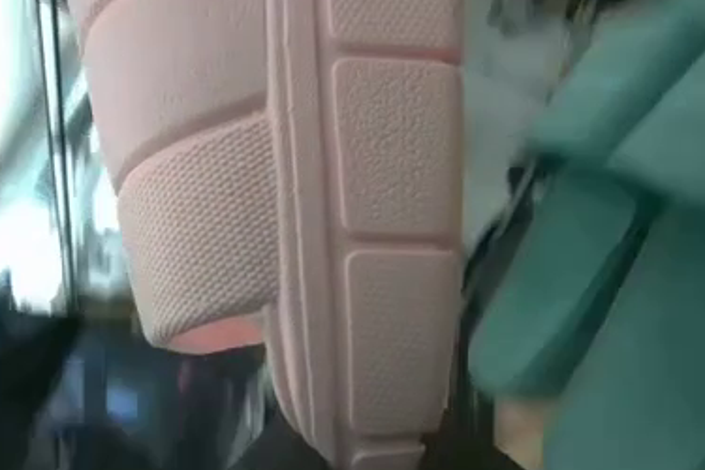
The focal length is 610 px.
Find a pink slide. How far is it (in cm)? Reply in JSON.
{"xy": [275, 78], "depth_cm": 7.5}
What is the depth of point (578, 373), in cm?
28.6
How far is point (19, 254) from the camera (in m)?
3.17
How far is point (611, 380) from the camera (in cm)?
26.0
